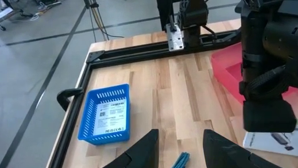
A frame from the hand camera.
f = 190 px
(1) What distance is the blue basket seen at x=106, y=113 from the camera at, in m? Round it. Digits only.
Solution: 0.50
(2) the blue basket seen at x=106, y=113, width
I need it in m. Round it. Digits only.
Solution: 0.12
